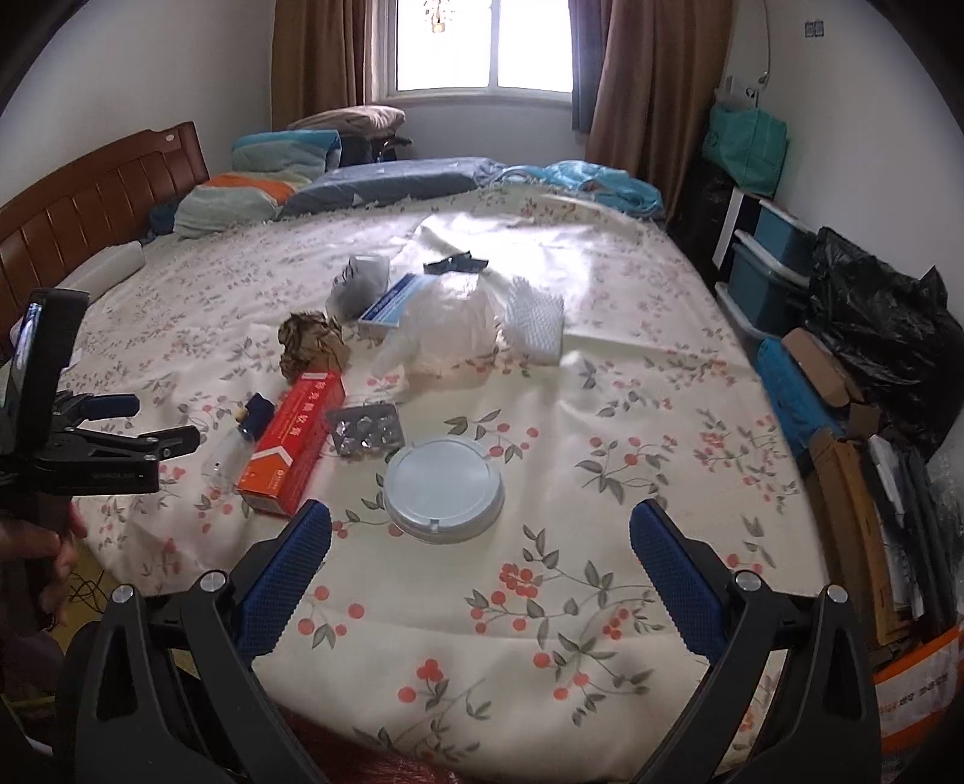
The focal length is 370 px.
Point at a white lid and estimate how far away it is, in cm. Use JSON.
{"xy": [444, 489], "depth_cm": 25.4}
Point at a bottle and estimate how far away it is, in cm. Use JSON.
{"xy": [232, 453], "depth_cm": 28.9}
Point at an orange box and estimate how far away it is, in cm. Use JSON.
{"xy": [296, 441], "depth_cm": 26.4}
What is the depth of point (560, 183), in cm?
84.1
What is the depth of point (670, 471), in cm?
28.0
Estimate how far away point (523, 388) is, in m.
0.351
